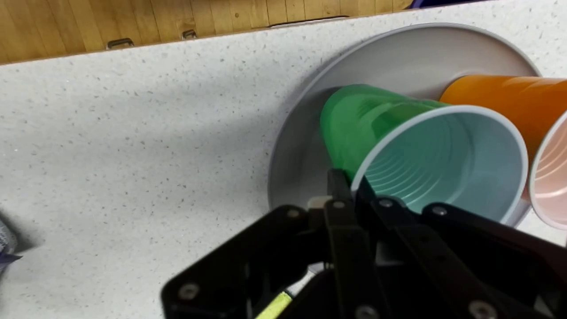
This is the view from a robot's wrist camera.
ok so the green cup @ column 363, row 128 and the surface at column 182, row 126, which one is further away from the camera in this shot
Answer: the surface at column 182, row 126
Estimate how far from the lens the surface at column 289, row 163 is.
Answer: 11.2 in
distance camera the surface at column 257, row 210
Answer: 12.1 in
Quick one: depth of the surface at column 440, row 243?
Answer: 3.6 in
